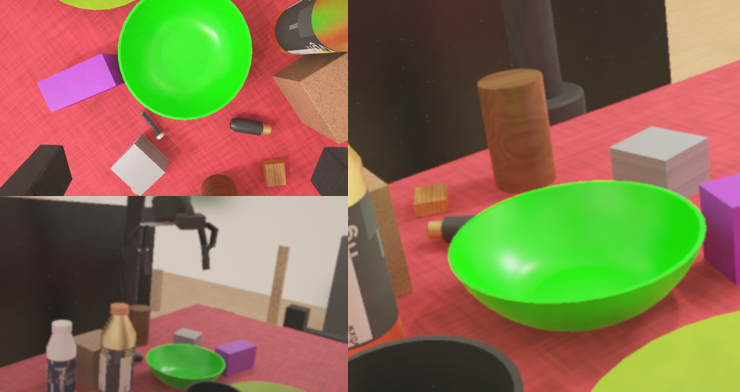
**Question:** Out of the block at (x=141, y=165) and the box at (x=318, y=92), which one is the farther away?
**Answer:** block

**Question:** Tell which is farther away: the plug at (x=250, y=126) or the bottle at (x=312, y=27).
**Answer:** plug

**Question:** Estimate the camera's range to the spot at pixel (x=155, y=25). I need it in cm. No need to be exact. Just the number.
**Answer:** 27

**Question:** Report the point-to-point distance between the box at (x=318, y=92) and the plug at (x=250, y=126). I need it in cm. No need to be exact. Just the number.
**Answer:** 9

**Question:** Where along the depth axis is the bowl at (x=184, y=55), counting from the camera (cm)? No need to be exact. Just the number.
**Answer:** 29

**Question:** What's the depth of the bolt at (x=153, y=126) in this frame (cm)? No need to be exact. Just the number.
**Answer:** 30

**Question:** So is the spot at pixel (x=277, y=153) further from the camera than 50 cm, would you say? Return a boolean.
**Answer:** False

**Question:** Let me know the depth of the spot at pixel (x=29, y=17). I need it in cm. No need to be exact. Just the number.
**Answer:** 30

